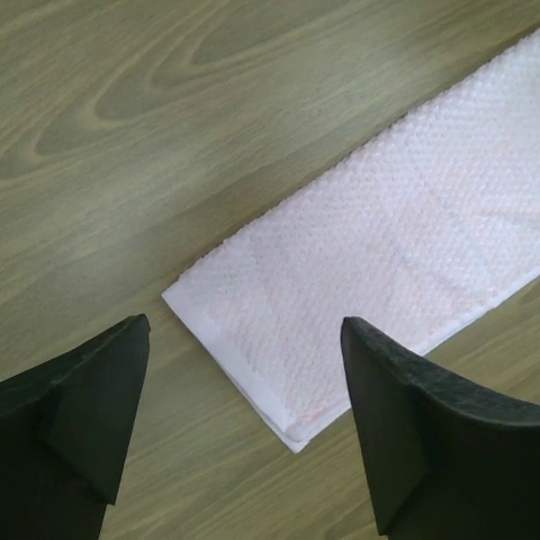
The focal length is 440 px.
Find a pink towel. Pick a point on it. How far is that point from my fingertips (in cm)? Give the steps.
Where the fingertips would meet: at (244, 324), depth ≈ 14.9 cm
Pink towel: at (475, 194), depth ≈ 25.1 cm
Forward = object depth - fingertip depth = 25.1 - 14.9 = 10.2 cm
Right of the fingertips ≈ 12.8 cm
Down from the fingertips ≈ -6.3 cm
Straight-line distance = √(forward² + right² + down²) = √(10.2² + 12.8² + (-6.3)²) = 17.5 cm
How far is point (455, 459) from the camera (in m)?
0.07
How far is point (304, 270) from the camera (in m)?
0.25
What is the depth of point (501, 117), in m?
0.25
